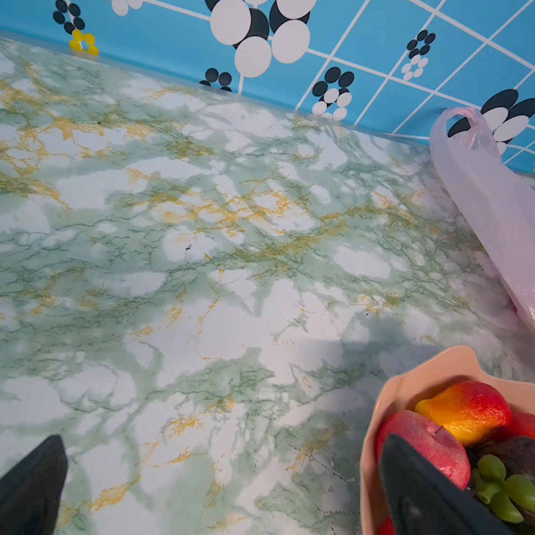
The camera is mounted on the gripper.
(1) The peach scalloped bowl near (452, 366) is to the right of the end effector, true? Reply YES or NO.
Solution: YES
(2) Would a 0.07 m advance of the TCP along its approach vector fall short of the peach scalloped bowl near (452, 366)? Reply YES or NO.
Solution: YES
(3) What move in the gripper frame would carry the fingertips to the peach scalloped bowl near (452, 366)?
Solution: right 0.218 m, then down 0.125 m, then forward 0.166 m
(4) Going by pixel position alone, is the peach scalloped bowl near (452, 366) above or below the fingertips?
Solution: above
